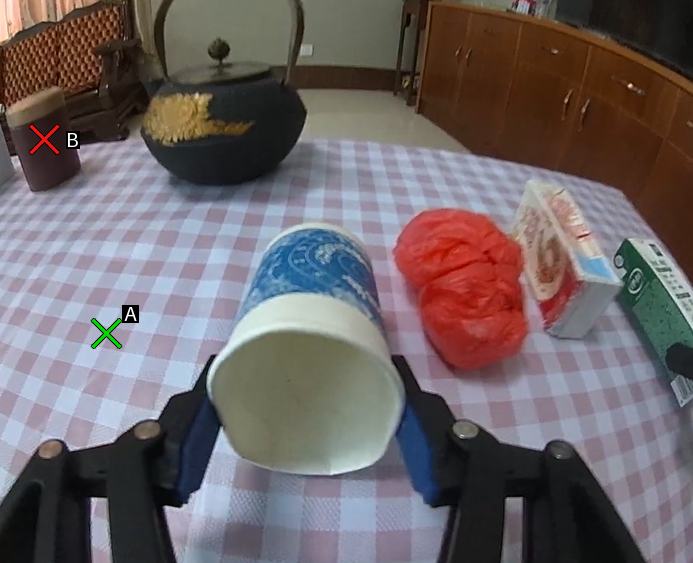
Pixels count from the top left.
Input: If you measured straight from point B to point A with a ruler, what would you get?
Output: Approximately 0.245 m.
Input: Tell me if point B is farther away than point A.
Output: Yep.
